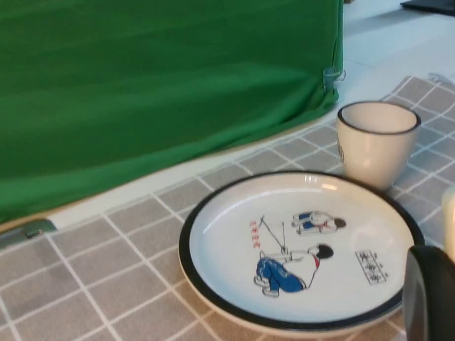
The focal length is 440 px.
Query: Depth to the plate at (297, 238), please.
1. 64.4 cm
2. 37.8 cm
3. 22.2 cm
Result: 2
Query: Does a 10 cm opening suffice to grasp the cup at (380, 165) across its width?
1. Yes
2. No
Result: 1
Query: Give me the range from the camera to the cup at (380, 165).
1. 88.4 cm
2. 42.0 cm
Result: 2
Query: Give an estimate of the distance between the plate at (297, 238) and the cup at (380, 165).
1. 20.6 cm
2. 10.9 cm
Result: 2
